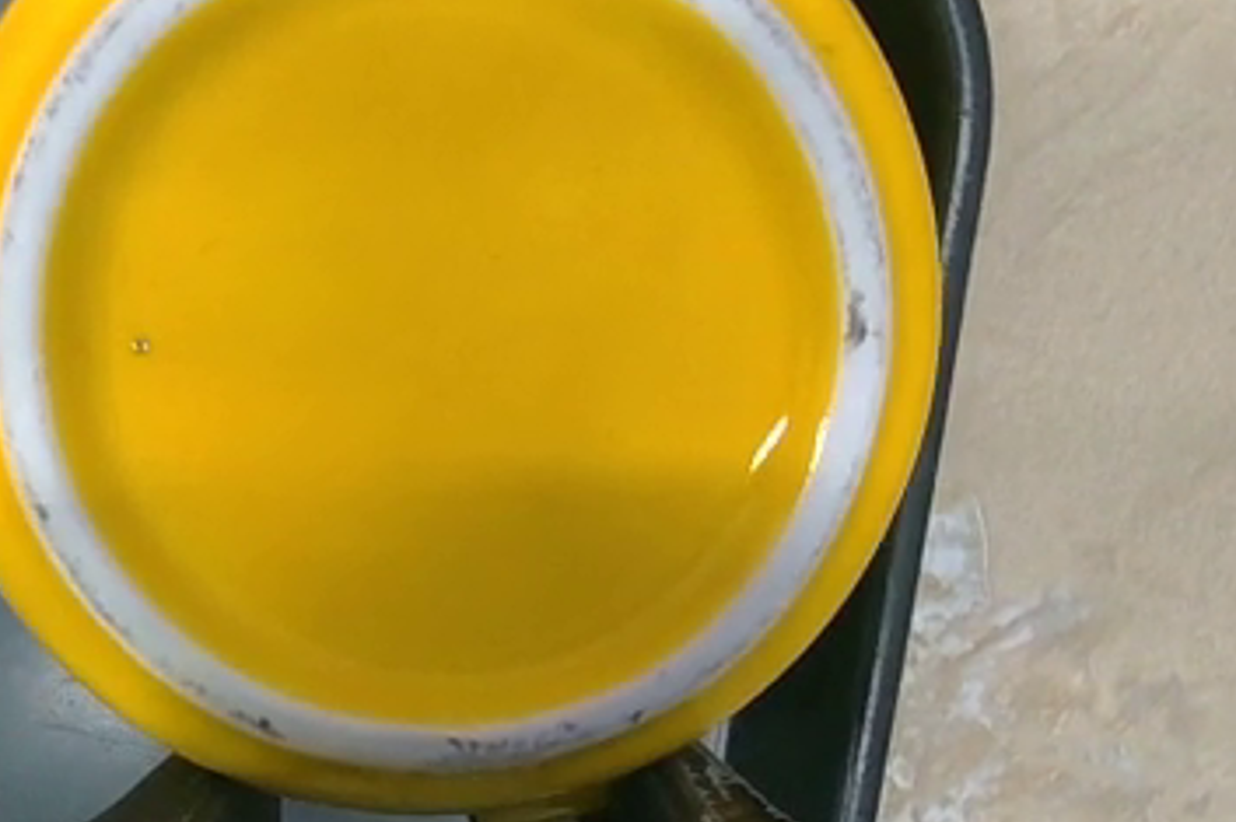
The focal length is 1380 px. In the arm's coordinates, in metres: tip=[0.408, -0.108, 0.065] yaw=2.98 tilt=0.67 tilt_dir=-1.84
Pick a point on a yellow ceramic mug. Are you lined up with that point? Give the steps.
Yellow ceramic mug: at (425, 246)
Spot straight below the gripper: (445, 728)
Error right in the picture: about -0.004 m
Error up in the picture: about 0.050 m
Picture right, in the arm's axes = (cos(yaw), sin(yaw)) = (cos(2.98), sin(2.98)) = (-0.987, 0.161)
Picture up, in the arm's axes = (-sin(yaw), cos(yaw)) = (-0.161, -0.987)
Move = error right * picture right + error up * picture up = -0.004 * (-0.987, 0.161) + 0.050 * (-0.161, -0.987) = (-0.004, -0.050) m
Target = tip + move = (0.408, -0.108) + (-0.004, -0.050) = (0.404, -0.158) m
Length of the move = sqrt((-0.004)^2 + (-0.050)^2) = 0.050 m
Lined up (within 0.02 m)? 0.050 >= 0.02, so no
